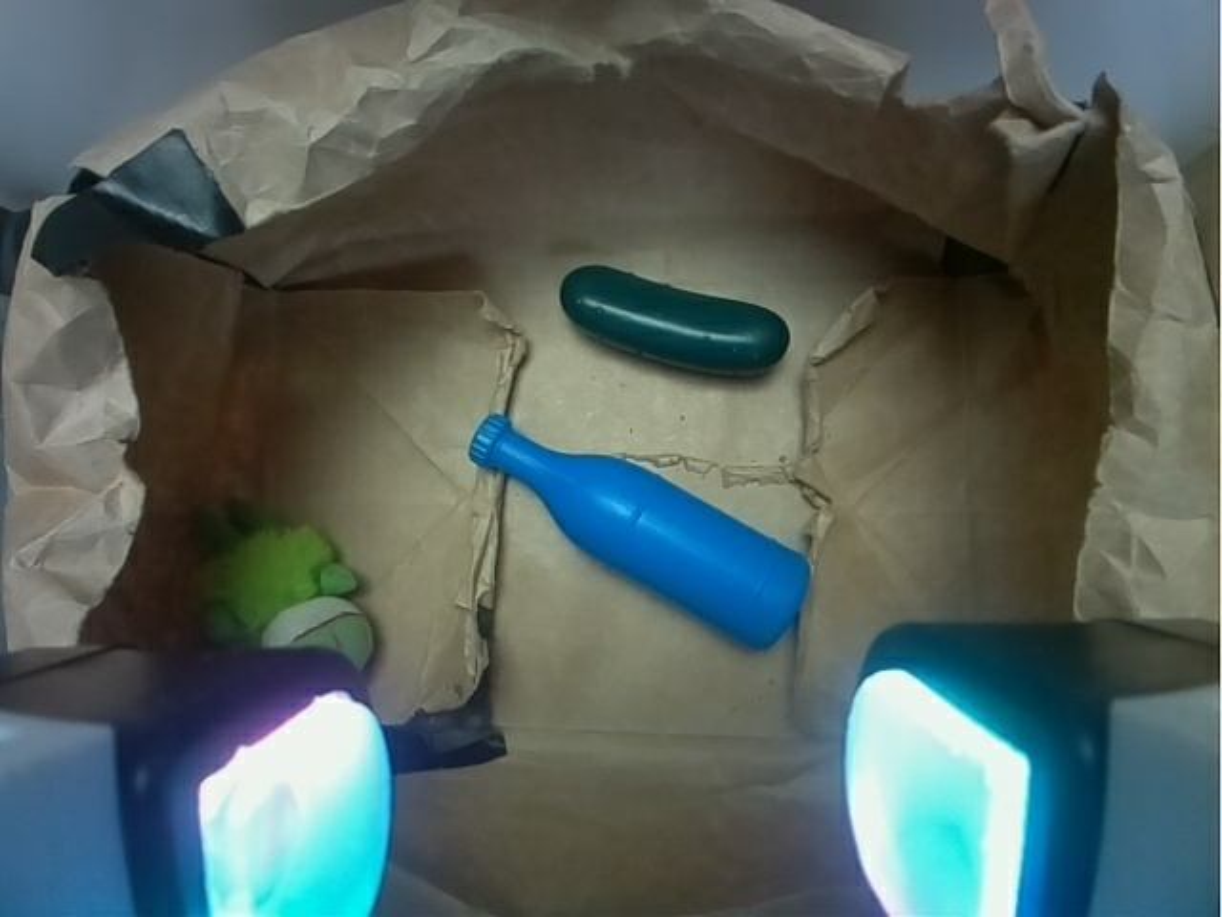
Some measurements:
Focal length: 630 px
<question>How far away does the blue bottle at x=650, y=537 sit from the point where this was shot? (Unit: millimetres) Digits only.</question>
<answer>183</answer>
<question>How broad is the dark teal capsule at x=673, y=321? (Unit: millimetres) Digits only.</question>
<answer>23</answer>
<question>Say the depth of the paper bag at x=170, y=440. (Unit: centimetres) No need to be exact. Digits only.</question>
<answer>19</answer>
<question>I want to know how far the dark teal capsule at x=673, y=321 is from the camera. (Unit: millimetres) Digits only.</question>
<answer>191</answer>
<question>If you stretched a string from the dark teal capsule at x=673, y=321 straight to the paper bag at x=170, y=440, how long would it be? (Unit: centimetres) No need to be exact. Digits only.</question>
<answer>16</answer>
